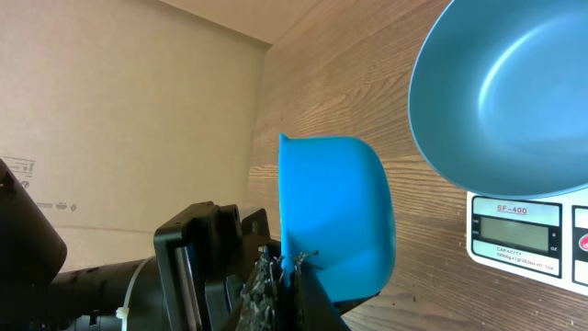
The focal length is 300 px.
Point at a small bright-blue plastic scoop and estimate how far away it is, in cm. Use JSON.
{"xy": [335, 201], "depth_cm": 11.6}
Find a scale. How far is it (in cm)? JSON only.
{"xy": [527, 234], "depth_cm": 23.7}
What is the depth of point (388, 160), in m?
0.410
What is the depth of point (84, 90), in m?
0.683
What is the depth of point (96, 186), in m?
0.694
